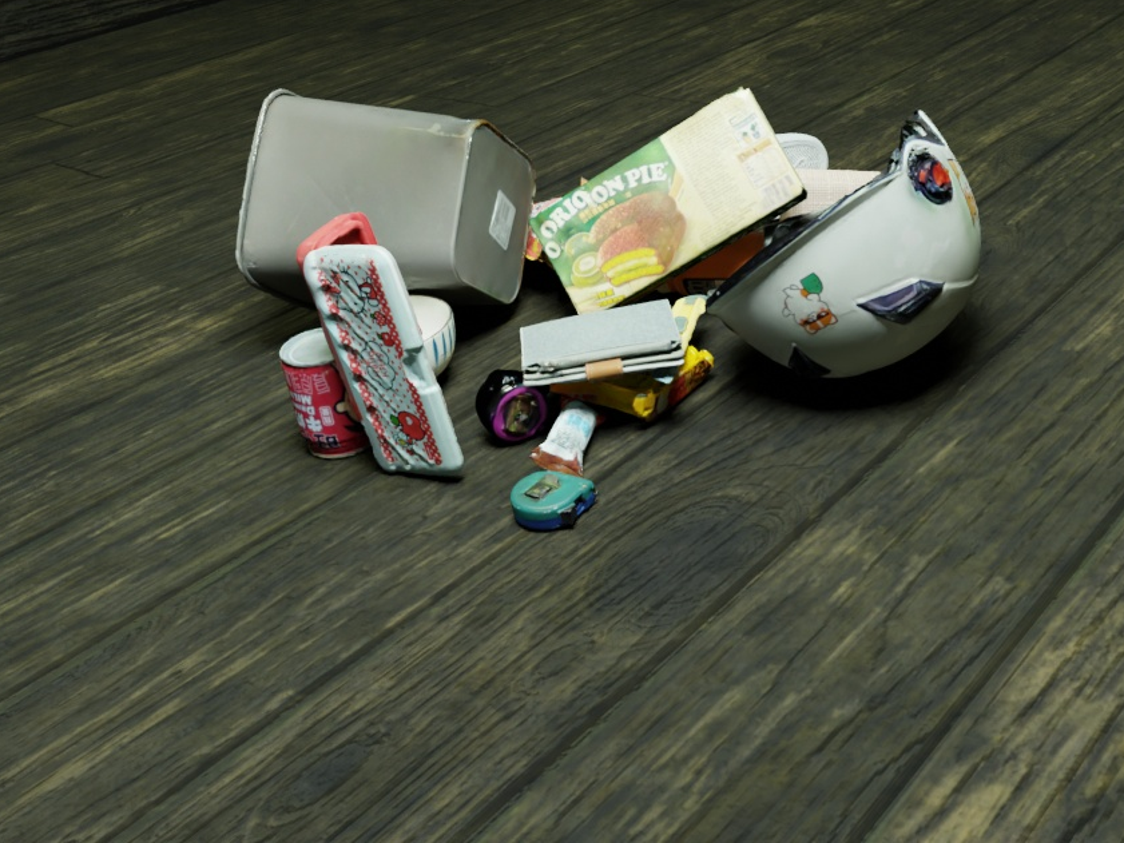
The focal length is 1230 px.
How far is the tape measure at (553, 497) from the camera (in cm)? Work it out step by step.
Opposite edges: (509, 500), (596, 500)
Real size ≈ 6.4 cm
Apparent size = 596 - 509 = 87 px
Depth = focal length * real size / apparent size = 1230 * 6.4 / 87 = 90.5 cm
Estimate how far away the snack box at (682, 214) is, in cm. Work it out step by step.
Opposite edges: (527, 257), (766, 118)
Real size ≈ 25.9 cm
Apparent size = sqrt((766 - 527)^2 + (257 - 118)^2) = 276 px
Depth = focal length * real size / apparent size = 1230 * 25.9 / 276 = 115.4 cm
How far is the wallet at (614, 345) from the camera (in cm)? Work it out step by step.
Opposite edges: (520, 357), (680, 330)
Real size ≈ 13.3 cm
Apparent size = sqrt((680 - 520)^2 + (357 - 330)^2) = 162 px
Depth = focal length * real size / apparent size = 1230 * 13.3 / 162 = 101.0 cm
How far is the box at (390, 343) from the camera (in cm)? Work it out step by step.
Opposite edges: (335, 217), (425, 475)
Real size ≈ 21.5 cm
Apparent size = sqrt((425 - 335)^2 + (475 - 217)^2) = 273 px
Depth = focal length * real size / apparent size = 1230 * 21.5 / 273 = 96.9 cm
